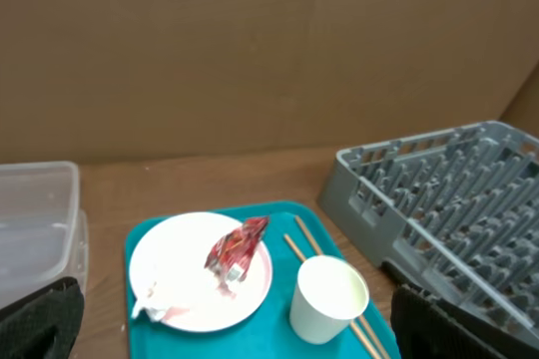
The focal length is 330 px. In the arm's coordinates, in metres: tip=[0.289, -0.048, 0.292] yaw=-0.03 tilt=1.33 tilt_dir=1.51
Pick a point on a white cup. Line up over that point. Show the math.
White cup: pixel (329, 303)
Going straight down, the gripper lands: below the picture
Error right in the picture ≈ 0.132 m
Error up in the picture ≈ 0.134 m
Picture right, in the arm's axes = (cos(yaw), sin(yaw)) = (cos(-0.03), sin(-0.03)) = (1.000, -0.030)
Picture up, in the arm's axes = (-sin(yaw), cos(yaw)) = (0.030, 1.000)
Move = error right · picture right + error up · picture up = 0.132 · (1.000, -0.030) + 0.134 · (0.030, 1.000) = (0.136, 0.130) m
Goal = tip + move = (0.289, -0.048) + (0.136, 0.130) = (0.425, 0.082) m
Length of the move = √(0.136² + 0.130²) = 0.188 m
Already lined up (within 0.02 m)? 0.188 ≥ 0.02, so no
